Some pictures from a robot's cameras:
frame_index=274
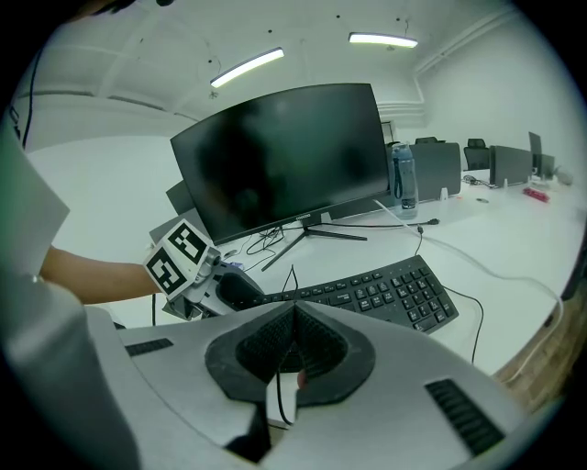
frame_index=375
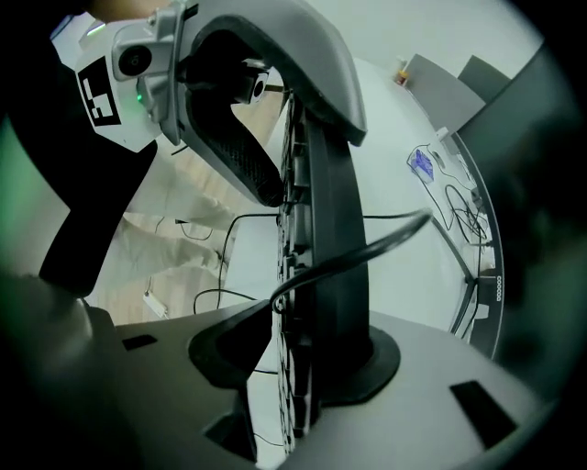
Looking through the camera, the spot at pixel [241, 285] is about 0.148 metres away.
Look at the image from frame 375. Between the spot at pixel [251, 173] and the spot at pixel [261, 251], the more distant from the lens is the spot at pixel [261, 251].
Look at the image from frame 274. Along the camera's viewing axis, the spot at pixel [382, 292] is 0.182 metres out.
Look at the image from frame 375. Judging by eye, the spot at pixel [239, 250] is 0.157 metres from the camera.
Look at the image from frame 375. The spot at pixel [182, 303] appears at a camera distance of 0.806 metres.
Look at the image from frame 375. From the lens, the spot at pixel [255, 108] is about 1.220 metres away.
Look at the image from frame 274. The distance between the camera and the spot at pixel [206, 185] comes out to 0.345 metres.
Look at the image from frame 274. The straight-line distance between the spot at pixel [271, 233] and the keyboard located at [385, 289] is 0.538 metres.
